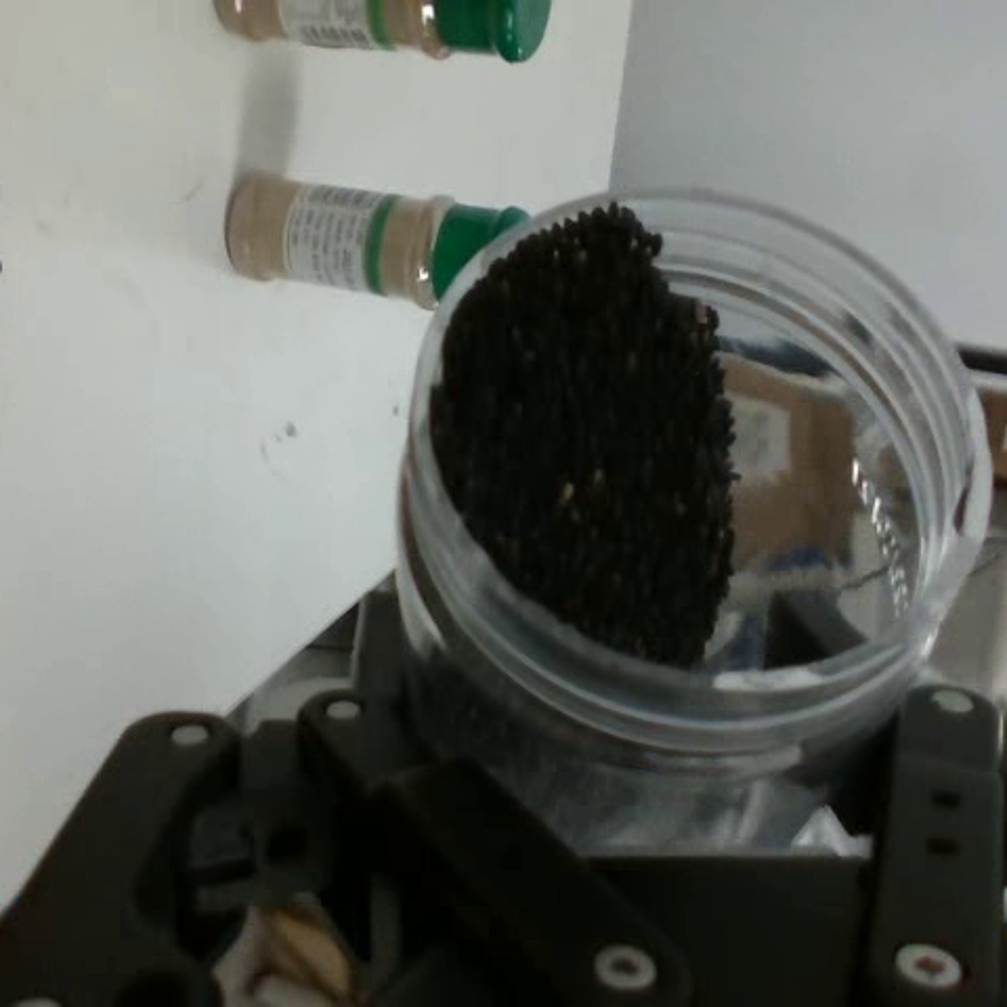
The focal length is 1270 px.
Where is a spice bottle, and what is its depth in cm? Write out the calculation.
Position in the image: (395, 246)
Edges: (365, 289), (380, 194)
Apparent span = sqrt((380 - 365)^2 + (289 - 194)^2) = 96 px
Physical span ≈ 3.1 cm
Distance = focal length * physical span / apparent span = 1270 * 3.1 / 96 = 41.0 cm
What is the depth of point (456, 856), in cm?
10.7
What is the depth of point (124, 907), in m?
0.11
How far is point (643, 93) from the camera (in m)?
0.94
